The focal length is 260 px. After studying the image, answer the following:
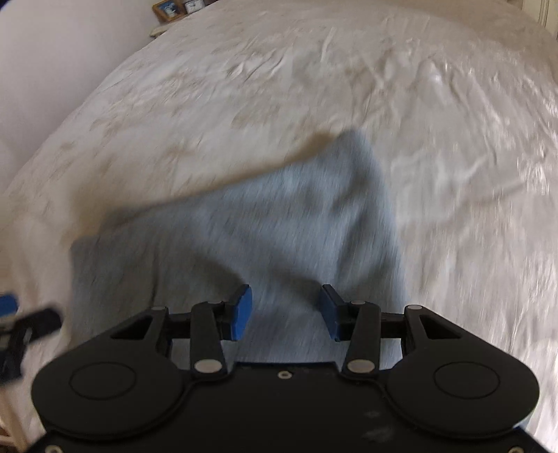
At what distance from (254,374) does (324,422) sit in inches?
0.87

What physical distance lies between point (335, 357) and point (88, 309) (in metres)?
0.210

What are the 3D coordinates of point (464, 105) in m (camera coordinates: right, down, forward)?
(0.224, -0.164, 0.238)

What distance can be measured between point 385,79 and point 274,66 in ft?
0.532

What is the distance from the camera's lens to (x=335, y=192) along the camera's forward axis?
0.666 ft

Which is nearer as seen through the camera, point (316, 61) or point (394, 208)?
point (394, 208)

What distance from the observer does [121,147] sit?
311 millimetres

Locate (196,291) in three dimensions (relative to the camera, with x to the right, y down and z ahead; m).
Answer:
(-0.061, 0.038, 0.173)

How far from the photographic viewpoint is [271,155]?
0.236 metres

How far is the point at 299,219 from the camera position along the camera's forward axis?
0.647ft

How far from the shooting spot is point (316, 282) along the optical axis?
0.171m

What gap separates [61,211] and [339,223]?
0.390 meters

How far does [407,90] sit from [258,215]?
245mm

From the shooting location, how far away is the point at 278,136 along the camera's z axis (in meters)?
0.249

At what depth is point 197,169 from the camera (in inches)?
9.67

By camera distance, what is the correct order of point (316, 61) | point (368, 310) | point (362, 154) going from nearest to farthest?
point (368, 310)
point (362, 154)
point (316, 61)

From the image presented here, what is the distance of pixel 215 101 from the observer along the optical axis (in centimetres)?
30.7

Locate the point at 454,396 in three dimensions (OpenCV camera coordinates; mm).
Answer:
(39, 36, 42)

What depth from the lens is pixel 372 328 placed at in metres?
0.078

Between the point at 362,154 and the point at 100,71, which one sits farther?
the point at 100,71

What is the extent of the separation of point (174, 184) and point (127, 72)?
1.759 feet

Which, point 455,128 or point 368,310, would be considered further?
point 455,128

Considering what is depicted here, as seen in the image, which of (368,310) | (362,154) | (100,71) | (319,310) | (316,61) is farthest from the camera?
(100,71)
